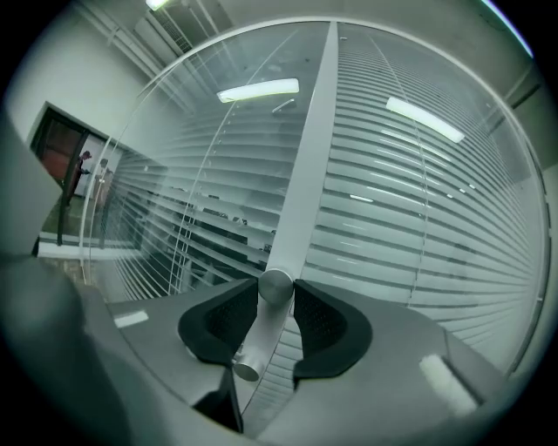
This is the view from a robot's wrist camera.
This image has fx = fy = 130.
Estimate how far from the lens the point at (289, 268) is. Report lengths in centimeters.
11.1
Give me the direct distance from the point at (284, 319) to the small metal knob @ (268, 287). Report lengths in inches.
1.5
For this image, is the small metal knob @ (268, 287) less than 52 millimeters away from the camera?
no
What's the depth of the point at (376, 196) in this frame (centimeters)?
9.8
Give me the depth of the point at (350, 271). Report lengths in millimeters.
102
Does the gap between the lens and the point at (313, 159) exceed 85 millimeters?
yes
